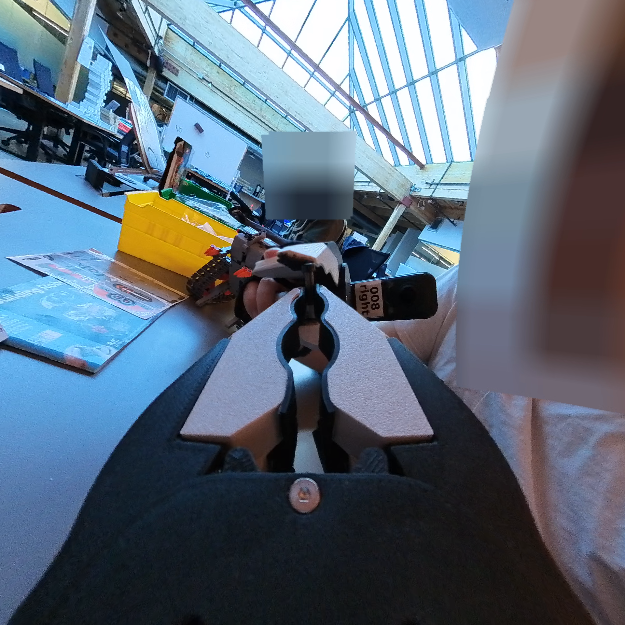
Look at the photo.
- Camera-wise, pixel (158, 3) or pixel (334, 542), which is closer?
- Pixel (334, 542)
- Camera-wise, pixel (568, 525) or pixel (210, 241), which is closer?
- Pixel (568, 525)
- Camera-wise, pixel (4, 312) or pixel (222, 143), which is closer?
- Pixel (4, 312)
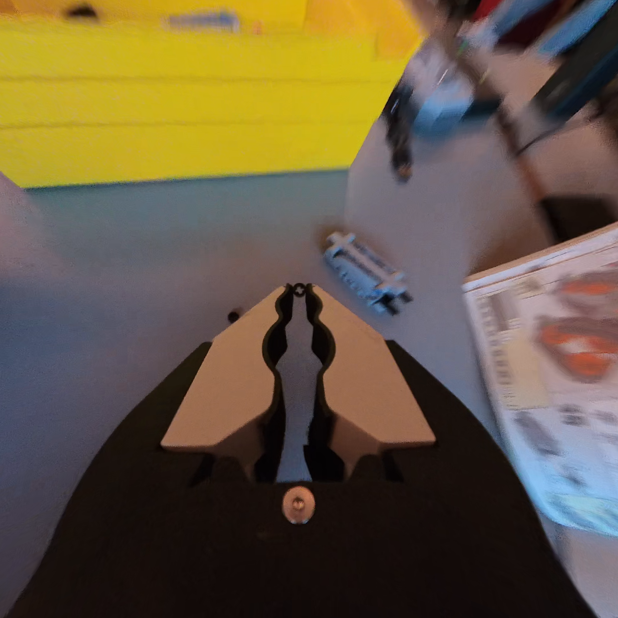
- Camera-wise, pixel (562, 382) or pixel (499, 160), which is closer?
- Pixel (562, 382)
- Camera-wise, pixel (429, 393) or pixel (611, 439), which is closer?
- Pixel (429, 393)
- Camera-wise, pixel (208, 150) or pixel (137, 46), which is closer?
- Pixel (137, 46)
